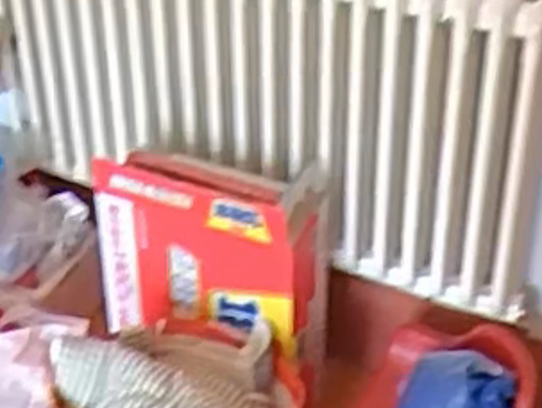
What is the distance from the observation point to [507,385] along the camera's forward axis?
1597 mm

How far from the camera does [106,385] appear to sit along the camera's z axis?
1546 millimetres

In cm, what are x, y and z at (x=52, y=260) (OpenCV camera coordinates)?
(-40.0, 10.3, 201.0)

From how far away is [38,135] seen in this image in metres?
1.98

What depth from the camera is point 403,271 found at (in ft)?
5.84

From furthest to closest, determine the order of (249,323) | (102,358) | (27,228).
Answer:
(27,228) > (249,323) > (102,358)

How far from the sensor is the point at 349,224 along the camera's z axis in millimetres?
1836

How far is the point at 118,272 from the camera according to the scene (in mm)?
1826

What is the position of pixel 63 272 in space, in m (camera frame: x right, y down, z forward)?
(-0.380, 0.126, 2.011)

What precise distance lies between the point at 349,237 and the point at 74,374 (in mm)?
525

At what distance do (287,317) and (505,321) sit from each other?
1.119 feet

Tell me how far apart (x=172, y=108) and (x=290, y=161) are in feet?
0.76

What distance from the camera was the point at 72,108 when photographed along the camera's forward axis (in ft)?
6.30

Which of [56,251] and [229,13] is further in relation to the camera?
[56,251]

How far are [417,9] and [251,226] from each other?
0.39 m

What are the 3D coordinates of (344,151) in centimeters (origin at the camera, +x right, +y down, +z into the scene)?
(11.5, -8.4, 176.0)

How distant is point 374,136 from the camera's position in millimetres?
1706

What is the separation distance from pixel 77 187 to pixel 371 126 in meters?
0.59

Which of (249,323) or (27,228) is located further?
(27,228)

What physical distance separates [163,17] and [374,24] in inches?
14.94

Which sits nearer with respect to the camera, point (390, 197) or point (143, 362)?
point (143, 362)

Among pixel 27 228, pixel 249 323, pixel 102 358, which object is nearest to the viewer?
pixel 102 358

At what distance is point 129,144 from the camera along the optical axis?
2.00 metres
